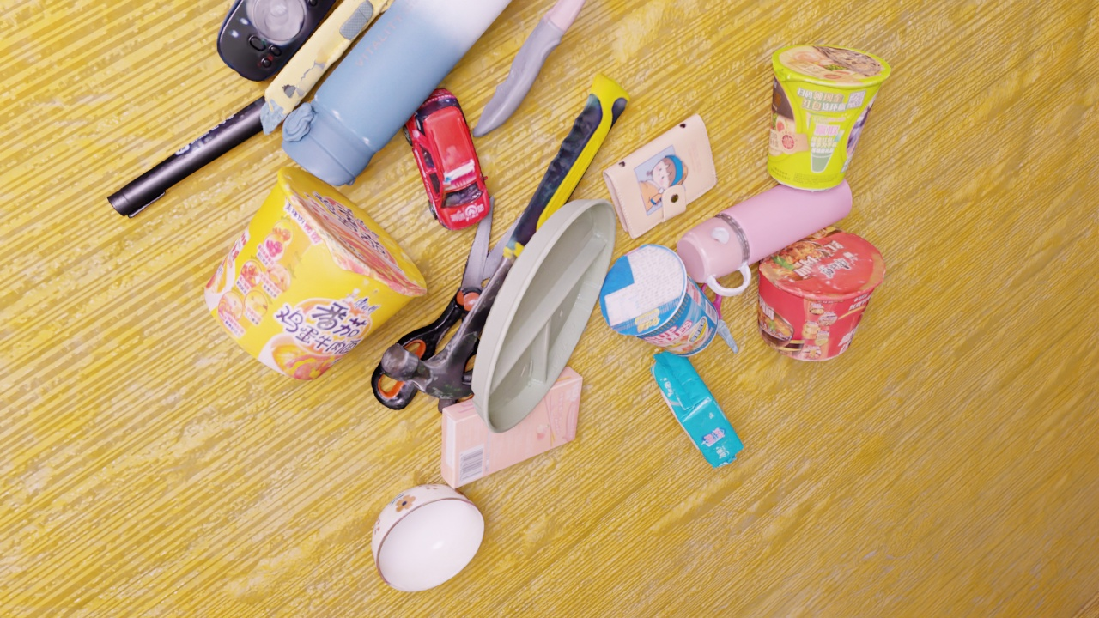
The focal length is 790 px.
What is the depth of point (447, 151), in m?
0.63
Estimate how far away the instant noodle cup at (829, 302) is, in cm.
89.8
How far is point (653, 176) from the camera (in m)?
0.77
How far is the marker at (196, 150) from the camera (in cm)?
56.6
